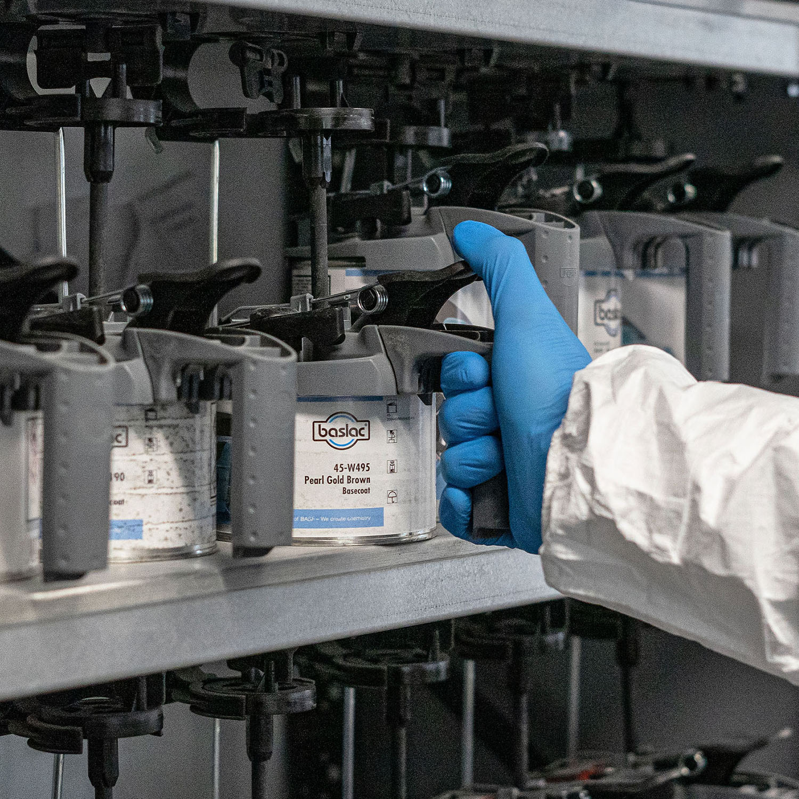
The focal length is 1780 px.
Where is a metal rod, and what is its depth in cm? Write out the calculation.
Position in the image: (214, 219)
Edge pixels: (212, 326), (217, 139)
Size in the image = √((217 − 212)² + (326 − 139)²) = 187 px
Real size ≈ 11.3 cm
Depth = focal length × real size ÷ size in the image = 1780 × 11.3 ÷ 187 = 107.6 cm
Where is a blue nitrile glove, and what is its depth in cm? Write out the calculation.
Position in the image: (506, 390)
Edge pixels: (496, 543), (515, 239)
Size in the image = √((515 − 496)² + (543 − 239)²) = 305 px
Real size ≈ 15.3 cm
Depth = focal length × real size ÷ size in the image = 1780 × 15.3 ÷ 305 = 89.3 cm
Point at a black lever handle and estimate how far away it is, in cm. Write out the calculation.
Position in the image: (611, 186)
Edge pixels: (536, 207), (694, 159)
Size in the image = √((694 − 536)² + (207 − 159)²) = 165 px
Real size ≈ 10.0 cm
Depth = focal length × real size ÷ size in the image = 1780 × 10.0 ÷ 165 = 107.9 cm
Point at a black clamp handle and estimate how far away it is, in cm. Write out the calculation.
Position in the image: (487, 174)
Edge pixels: (432, 200), (546, 147)
Size in the image = √((546 − 432)² + (200 − 147)²) = 126 px
Real size ≈ 6.5 cm
Depth = focal length × real size ÷ size in the image = 1780 × 6.5 ÷ 126 = 91.8 cm
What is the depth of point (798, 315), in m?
1.137
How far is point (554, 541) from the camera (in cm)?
84.4
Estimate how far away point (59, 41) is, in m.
0.902
